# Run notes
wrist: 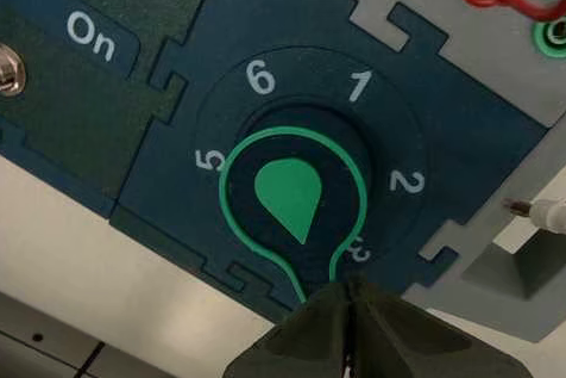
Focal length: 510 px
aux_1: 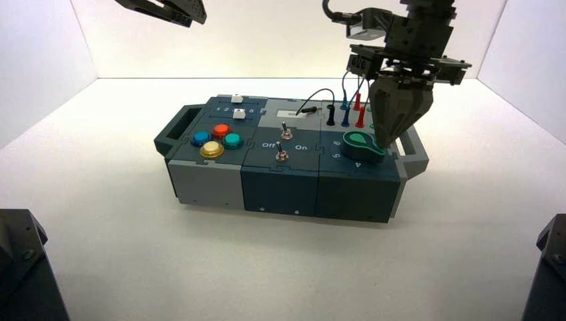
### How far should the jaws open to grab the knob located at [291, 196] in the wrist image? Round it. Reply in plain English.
2 inches or so.

